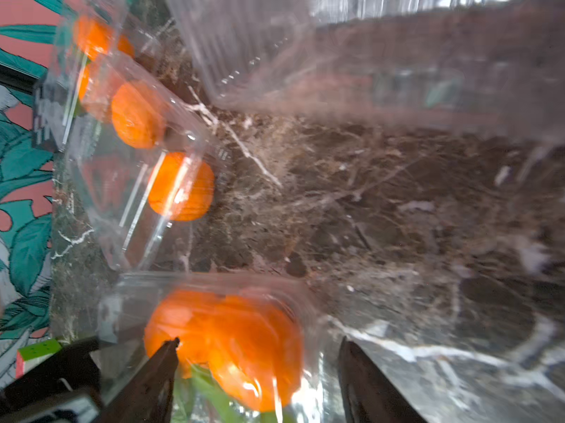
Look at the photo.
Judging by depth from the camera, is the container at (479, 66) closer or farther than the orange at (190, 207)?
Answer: closer
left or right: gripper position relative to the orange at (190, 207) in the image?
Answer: right
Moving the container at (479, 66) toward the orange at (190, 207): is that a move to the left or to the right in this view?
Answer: left
